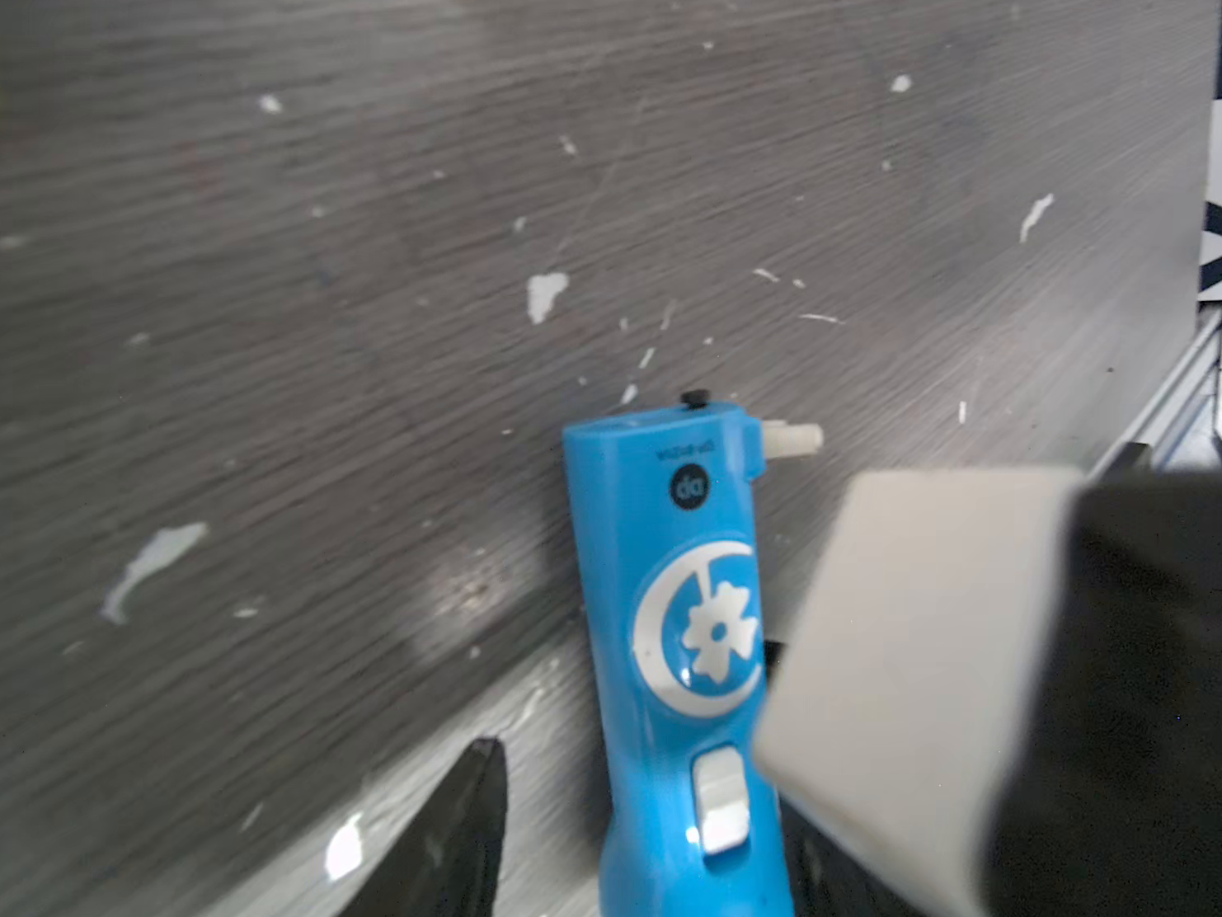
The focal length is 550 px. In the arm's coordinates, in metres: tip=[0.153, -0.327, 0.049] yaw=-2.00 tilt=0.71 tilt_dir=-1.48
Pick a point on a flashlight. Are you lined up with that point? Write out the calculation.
Flashlight: at (674, 669)
Spot straight below the gripper: (625, 760)
Offset right in the picture ≈ 0.007 m
Offset up in the picture ≈ 0.016 m
Picture right, in the arm's axes = (cos(yaw), sin(yaw)) = (cos(-2.00), sin(-2.00)) = (-0.416, -0.909)
Picture up, in the arm's axes = (-sin(yaw), cos(yaw)) = (0.909, -0.416)
Move = offset right * picture right + offset up * picture up = 0.007 * (-0.416, -0.909) + 0.016 * (0.909, -0.416) = (0.012, -0.013) m
Goal = tip + move = (0.153, -0.327) + (0.012, -0.013) = (0.165, -0.340) m
Distance to move = sqrt(0.012^2 + (-0.013)^2) = 0.018 m
Lined up (within 0.02 m)? 0.018 < 0.02, so yes
